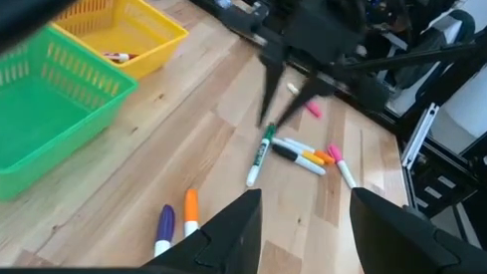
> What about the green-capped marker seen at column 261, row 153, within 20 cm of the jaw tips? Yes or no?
no
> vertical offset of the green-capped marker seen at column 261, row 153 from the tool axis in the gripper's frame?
down 9.6 cm
